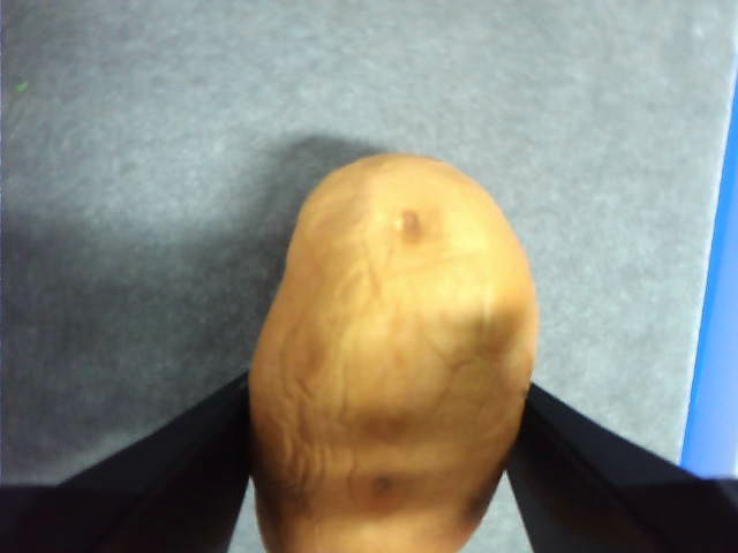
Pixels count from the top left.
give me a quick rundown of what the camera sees A lumpy, yellowish-brown potato-like item fills the middle of the view, with dark gripper fingers on either side of it near the bottom. Behind it is a grey speckled surface, and something bright blue runs along the right edge.
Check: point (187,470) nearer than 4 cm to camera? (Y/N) N
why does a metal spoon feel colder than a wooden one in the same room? Metal conducts heat away from your hand faster than wood does, so it feels colder even at the same temperature.
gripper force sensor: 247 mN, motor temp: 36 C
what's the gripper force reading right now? 247 mN
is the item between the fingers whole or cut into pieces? It looks whole, with no cut faces showing.
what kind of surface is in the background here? It's a plain grey surface with a slightly speckled texture.
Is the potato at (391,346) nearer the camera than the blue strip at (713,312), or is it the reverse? the potato
